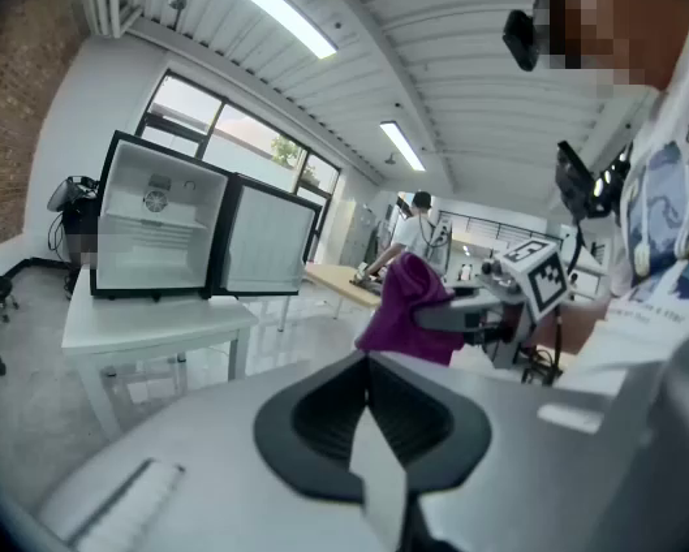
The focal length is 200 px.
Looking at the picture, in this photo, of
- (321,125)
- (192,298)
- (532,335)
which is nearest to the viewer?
(532,335)

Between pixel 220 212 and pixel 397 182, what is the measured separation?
4.29 meters

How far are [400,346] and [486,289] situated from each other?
134 millimetres

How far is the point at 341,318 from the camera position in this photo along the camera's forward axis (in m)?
2.69

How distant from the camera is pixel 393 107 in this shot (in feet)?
6.04

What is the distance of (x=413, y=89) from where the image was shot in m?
1.36

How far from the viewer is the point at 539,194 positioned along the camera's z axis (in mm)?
2216

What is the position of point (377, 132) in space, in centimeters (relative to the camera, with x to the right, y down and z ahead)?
(46.9, -220.9, 253.0)

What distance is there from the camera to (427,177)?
3.53 meters

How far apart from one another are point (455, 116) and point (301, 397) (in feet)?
8.85

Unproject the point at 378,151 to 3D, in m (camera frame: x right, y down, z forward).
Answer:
(0.602, -2.311, 3.189)

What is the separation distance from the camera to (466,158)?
7.492 ft

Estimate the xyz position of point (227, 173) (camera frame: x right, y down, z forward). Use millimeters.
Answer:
(-391, -326, 549)

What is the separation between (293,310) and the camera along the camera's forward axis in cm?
257.5

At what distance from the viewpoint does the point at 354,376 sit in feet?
0.31

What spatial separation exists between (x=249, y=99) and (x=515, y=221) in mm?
5006

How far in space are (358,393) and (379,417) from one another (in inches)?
0.73

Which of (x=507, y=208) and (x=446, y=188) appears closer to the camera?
(x=507, y=208)

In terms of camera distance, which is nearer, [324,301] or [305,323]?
[305,323]

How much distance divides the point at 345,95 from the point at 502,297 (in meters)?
2.82

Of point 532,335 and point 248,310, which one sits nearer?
point 532,335

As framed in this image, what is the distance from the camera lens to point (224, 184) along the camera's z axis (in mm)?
562

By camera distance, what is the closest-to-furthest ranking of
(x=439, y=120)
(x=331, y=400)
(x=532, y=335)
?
(x=331, y=400) < (x=532, y=335) < (x=439, y=120)
